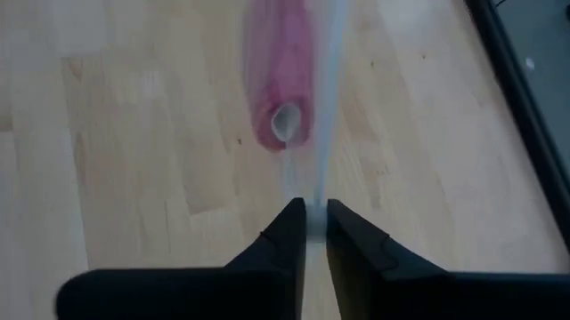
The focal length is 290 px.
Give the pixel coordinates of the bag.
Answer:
[313,192]

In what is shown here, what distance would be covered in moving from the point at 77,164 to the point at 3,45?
131 mm

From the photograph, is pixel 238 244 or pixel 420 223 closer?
pixel 238 244

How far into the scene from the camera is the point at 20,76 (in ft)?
0.84

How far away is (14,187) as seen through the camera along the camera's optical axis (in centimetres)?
23.8

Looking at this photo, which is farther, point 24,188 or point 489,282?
point 24,188

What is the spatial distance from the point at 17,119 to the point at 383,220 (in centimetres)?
34.9

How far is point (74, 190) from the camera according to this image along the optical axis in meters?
0.24

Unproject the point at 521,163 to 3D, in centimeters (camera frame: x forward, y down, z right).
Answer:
(33.8, 0.2, 27.7)

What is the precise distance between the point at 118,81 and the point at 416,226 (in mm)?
328

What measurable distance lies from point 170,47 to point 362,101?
0.682 feet

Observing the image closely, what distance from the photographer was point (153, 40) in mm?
287

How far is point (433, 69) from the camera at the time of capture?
13.48 inches

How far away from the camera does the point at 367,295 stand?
0.210 ft

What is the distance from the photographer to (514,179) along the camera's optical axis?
0.33 metres

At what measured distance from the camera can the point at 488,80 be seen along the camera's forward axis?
0.35 metres

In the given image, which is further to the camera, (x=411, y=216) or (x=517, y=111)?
(x=517, y=111)

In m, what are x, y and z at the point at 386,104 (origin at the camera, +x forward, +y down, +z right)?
(0.320, -0.063, 0.109)
